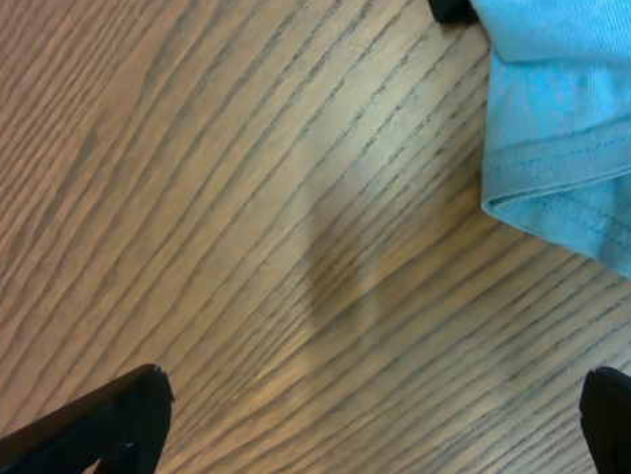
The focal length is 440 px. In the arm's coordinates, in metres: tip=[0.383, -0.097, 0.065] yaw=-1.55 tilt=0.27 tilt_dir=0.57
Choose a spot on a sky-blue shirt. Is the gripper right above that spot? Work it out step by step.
Sky-blue shirt: pixel (623, 109)
Spot straight below the gripper: (404, 282)
Error right in the image ≈ 0.067 m
Error up in the image ≈ 0.063 m
Image right, in the arm's axes = (cos(yaw), sin(yaw)) = (cos(-1.55), sin(-1.55)) = (0.021, -1.000)
Image up, in the arm's axes = (-sin(yaw), cos(yaw)) = (1.000, 0.021)
Move = error right × image right + error up × image up = 0.067 × (0.021, -1.000) + 0.063 × (1.000, 0.021) = (0.064, -0.066) m
Goal = tip + move = (0.383, -0.097) + (0.064, -0.066) = (0.447, -0.163) m
Length of the move = √(0.064² + (-0.066)²) = 0.092 m
Lined up (within 0.02 m)? 0.092 ≥ 0.02, so no
